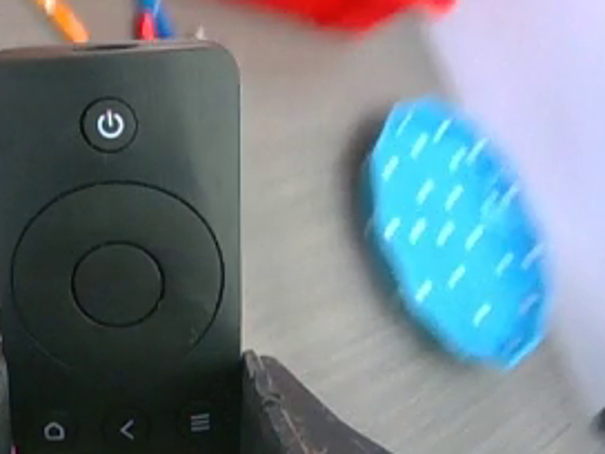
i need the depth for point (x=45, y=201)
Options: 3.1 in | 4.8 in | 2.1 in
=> 4.8 in
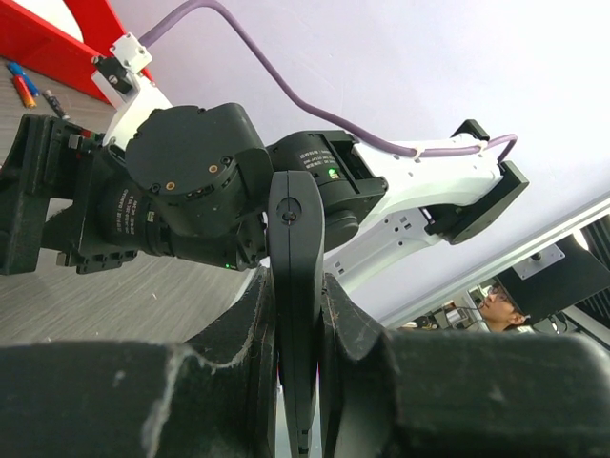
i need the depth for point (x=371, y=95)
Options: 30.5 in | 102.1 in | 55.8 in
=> 30.5 in
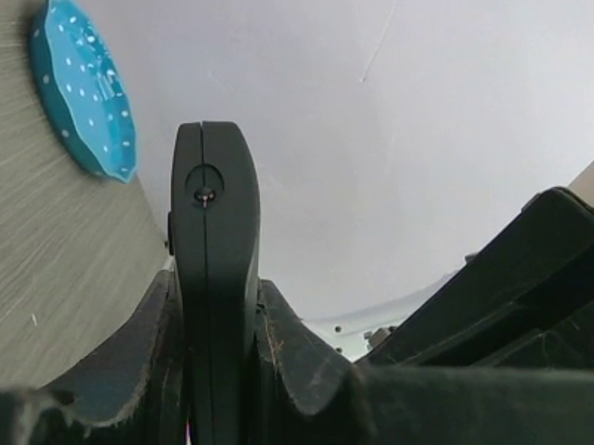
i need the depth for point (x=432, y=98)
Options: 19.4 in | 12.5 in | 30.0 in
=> 30.0 in
